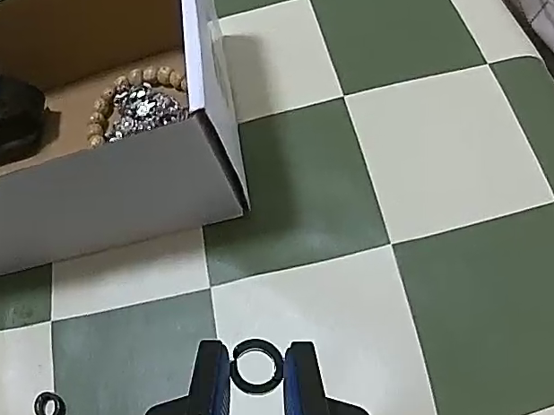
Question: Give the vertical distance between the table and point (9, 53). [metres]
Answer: 0.04 m.

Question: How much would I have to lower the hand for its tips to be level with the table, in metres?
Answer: 0.08 m.

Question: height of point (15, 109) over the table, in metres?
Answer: 0.03 m.

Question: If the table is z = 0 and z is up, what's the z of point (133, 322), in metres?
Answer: 0.00 m.

